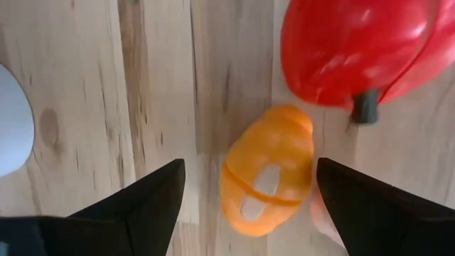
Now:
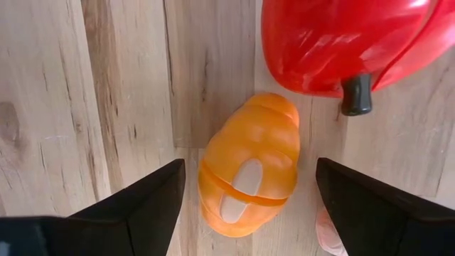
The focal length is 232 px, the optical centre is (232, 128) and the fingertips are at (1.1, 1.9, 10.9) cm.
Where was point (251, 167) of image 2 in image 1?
[269, 170]
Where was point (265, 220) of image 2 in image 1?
[281, 220]
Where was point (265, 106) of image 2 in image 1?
[281, 116]
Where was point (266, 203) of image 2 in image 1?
[283, 204]
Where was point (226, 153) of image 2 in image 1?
[246, 158]
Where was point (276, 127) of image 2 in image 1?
[291, 136]
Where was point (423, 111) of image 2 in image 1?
[430, 121]
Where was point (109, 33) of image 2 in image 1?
[142, 50]
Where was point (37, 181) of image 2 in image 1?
[71, 183]
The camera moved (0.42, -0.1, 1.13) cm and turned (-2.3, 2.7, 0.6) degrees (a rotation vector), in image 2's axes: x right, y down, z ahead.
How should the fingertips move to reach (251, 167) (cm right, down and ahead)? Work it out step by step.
Same point in image 1: (269, 170)
Lens distortion: small
Without the rotation = (269, 170) rotated by (2.3, -2.7, -0.6) degrees = (258, 160)
Parallax in x = 258 - 251 = 7 px, too small to triangulate
Depth by eye ~ 8.7 cm
Right of the camera = (x - centre x) * depth / focal length = (251 - 232) * 8.7 / 232 = 0.7 cm
Down from the camera = (y - centre y) * depth / focal length = (167 - 128) * 8.7 / 232 = 1.5 cm
From the fingertips = (right, down, depth) - fingertips = (0.7, 1.5, 8.7) - (1.1, 1.9, 10.9) = (-0.4, -0.4, -2.2) cm
Is that point where the fingertips would close? maybe
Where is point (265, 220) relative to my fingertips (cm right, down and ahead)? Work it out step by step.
Same point in image 1: (281, 220)
Lens distortion: small
Without the rotation = (281, 220) rotated by (2.3, -2.7, -0.6) degrees = (270, 208)
Parallax in y = 208 - 220 = -12 px
Pixels from centre = 208 - 128 = 80 px
Depth = (focal length * move down - pixels from centre * move ahead) / parallax = (232 * (-0.1) - 80 * 1.13) / (-12) = (-23.2 - 90.4) / (-12) = -113.6 / (-12) = 9.5 cm
Right of the camera = (x - centre x) * depth / focal length = (265 - 232) * 9.5 / 232 = 1.4 cm
Down from the camera = (y - centre y) * depth / focal length = (220 - 128) * 9.5 / 232 = 3.8 cm
From the fingertips = (right, down, depth) - fingertips = (1.4, 3.8, 9.5) - (1.1, 1.9, 10.9) = (0.3, 1.9, -1.4) cm
Is that point where the fingertips would close? maybe
